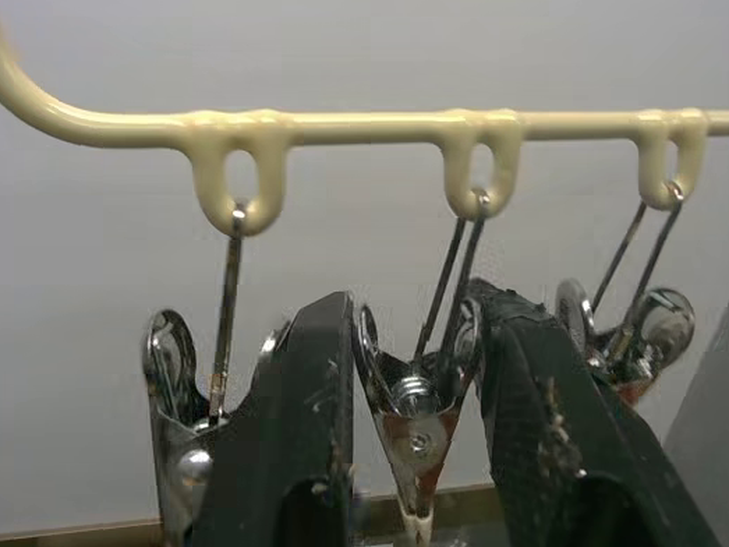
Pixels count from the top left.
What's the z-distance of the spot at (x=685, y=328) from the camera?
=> 0.150 m
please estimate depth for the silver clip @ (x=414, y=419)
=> 0.101 m
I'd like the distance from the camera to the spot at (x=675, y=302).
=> 0.151 m
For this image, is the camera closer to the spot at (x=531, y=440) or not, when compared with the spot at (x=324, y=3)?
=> Yep
